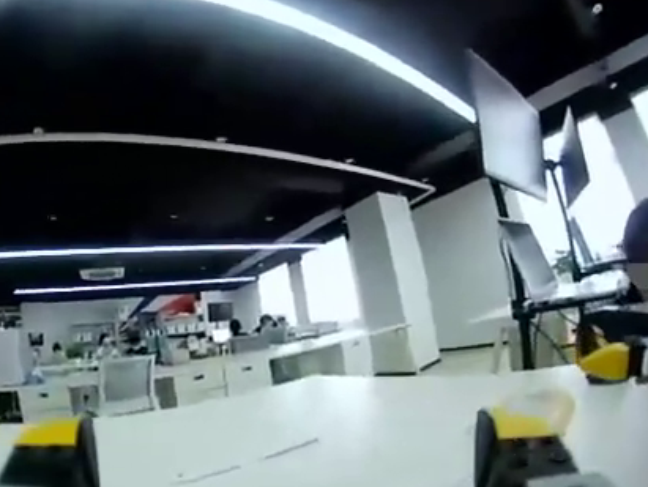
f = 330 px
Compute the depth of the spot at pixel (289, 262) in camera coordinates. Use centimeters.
627.9
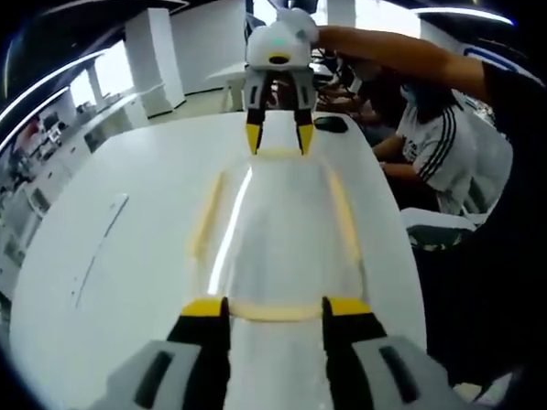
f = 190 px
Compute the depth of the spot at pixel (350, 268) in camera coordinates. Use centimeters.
22.9
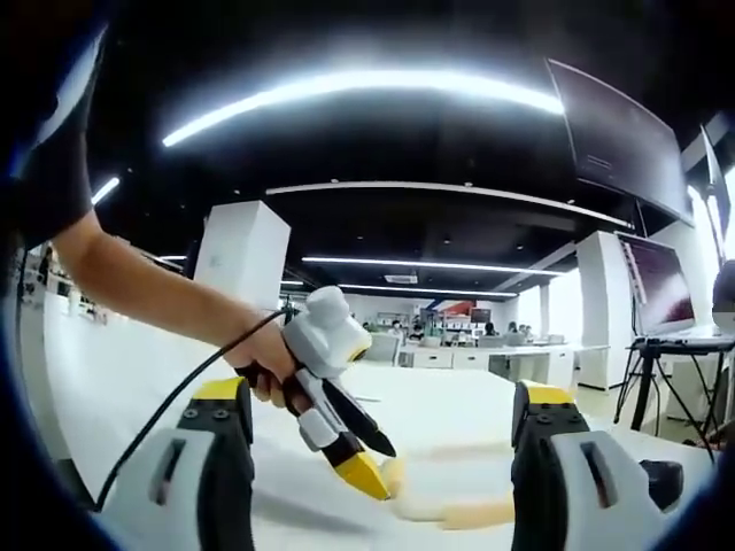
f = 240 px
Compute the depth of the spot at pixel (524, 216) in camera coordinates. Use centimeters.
309.8
